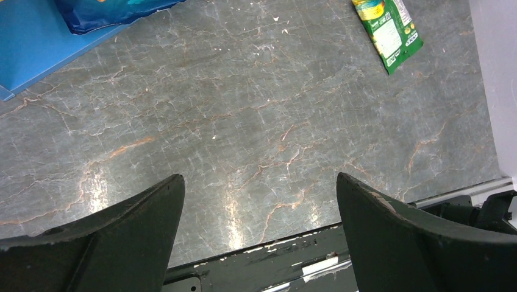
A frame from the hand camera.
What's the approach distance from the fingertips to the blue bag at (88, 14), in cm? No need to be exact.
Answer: Approximately 21 centimeters
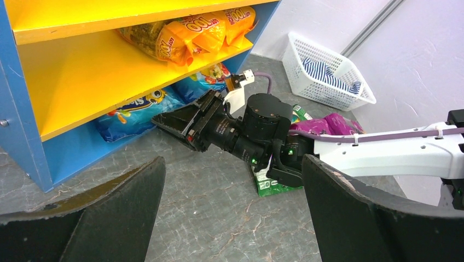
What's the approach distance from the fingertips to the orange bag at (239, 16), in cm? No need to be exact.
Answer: Approximately 43 centimeters
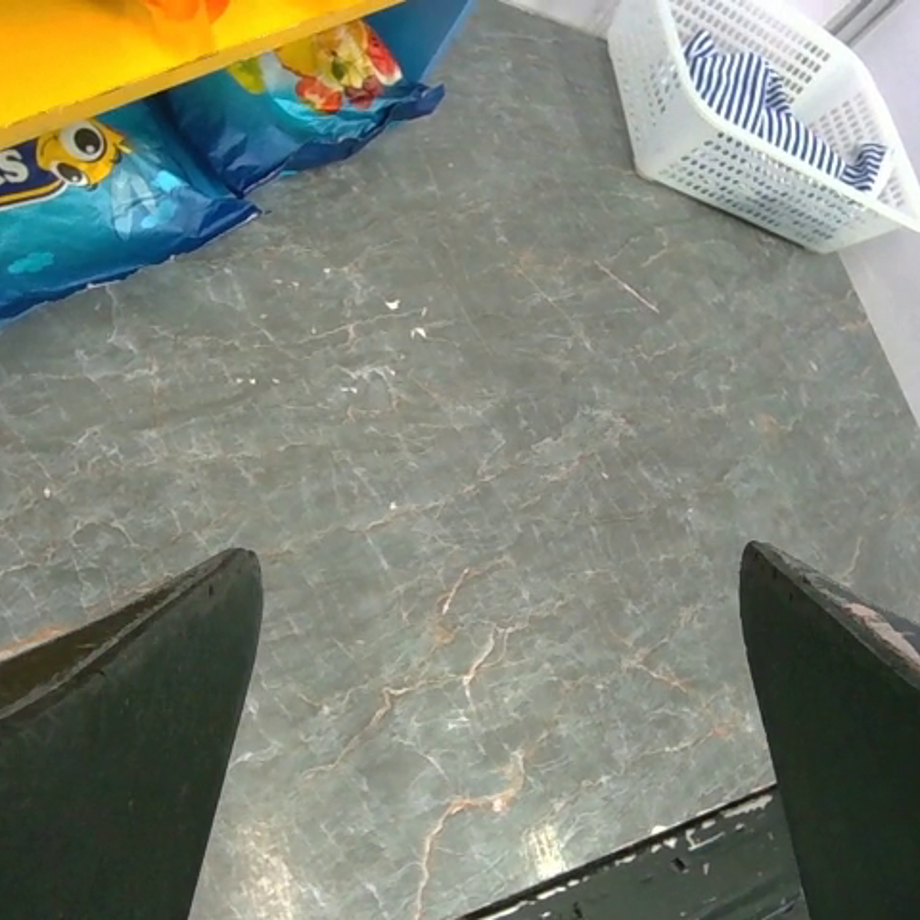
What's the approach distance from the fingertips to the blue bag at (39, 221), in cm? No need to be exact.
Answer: Approximately 25 centimeters
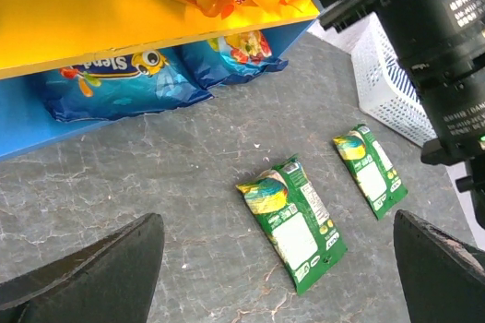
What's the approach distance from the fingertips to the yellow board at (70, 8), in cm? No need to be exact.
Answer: Approximately 22 centimeters
